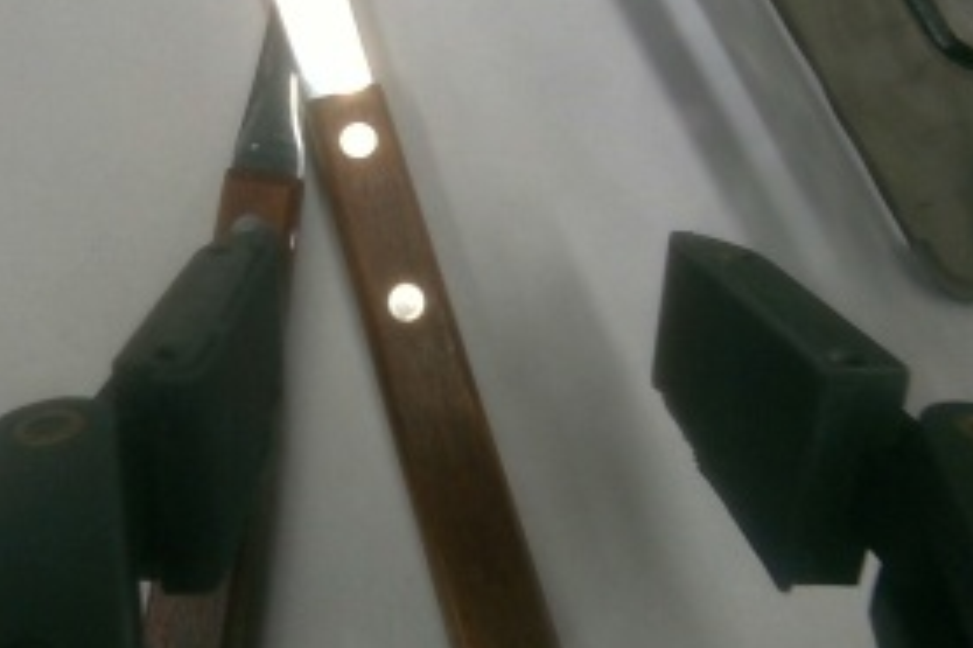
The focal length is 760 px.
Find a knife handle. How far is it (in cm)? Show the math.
Position in the image: (488, 586)
Opposite edges: (383, 390), (467, 365)
Span in the image = √((467 − 383)² + (390 − 365)²) = 88 px
Physical span ≈ 1.4 cm
Depth = focal length × physical span / span in the image = 760 × 1.4 / 88 = 12.1 cm
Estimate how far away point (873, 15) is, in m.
0.112
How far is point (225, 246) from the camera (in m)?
0.092
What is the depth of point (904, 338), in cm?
12.8
